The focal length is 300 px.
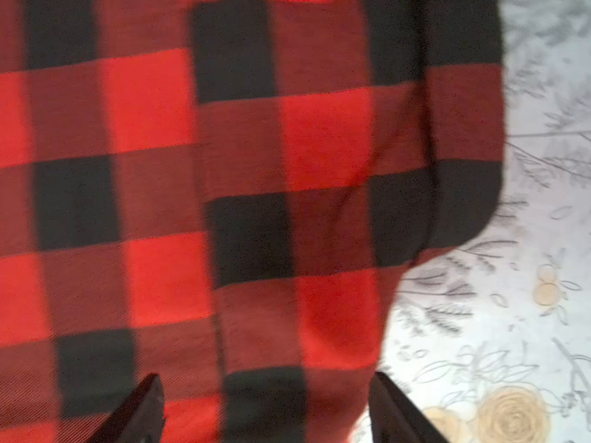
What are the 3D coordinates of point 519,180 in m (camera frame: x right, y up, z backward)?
(0.108, 0.019, -0.157)

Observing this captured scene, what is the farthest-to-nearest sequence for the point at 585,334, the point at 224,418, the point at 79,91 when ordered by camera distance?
the point at 585,334 > the point at 224,418 > the point at 79,91

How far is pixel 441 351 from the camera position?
0.519ft

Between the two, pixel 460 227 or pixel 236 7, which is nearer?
pixel 236 7

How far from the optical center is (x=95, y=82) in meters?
0.123

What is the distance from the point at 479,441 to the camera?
0.163m

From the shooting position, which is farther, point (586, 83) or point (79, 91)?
point (586, 83)

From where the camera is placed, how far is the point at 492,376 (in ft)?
0.530

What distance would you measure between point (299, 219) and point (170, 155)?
0.214 feet

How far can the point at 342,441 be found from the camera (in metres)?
0.152

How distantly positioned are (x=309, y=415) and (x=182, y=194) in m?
0.119

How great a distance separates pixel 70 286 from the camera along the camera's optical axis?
127mm

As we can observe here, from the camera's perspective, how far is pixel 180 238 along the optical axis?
5.24 inches

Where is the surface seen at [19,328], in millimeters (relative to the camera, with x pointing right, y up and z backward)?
(-130, -47, -125)

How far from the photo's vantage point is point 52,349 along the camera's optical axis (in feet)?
0.421

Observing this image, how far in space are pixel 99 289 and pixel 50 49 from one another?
103 millimetres

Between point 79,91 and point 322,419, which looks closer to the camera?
point 79,91

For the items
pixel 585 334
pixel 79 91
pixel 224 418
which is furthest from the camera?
pixel 585 334

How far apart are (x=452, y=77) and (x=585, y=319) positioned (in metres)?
0.132

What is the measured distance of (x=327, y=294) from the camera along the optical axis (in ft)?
0.466

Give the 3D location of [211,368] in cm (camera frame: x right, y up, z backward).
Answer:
(-4.2, -6.7, -14.1)

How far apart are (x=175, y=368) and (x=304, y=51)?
15.0 cm

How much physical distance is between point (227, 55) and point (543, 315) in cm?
19.4
